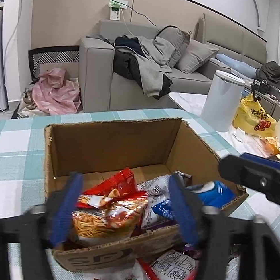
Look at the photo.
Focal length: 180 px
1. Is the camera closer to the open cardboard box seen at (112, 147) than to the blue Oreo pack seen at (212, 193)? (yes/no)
No.
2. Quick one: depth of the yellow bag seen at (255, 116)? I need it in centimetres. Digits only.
85.8
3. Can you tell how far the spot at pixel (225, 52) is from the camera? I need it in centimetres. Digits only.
217.3
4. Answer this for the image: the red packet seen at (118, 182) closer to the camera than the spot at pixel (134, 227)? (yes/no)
No.
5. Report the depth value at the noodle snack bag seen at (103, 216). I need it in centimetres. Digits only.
16.7
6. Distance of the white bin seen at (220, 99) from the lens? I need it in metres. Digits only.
0.749
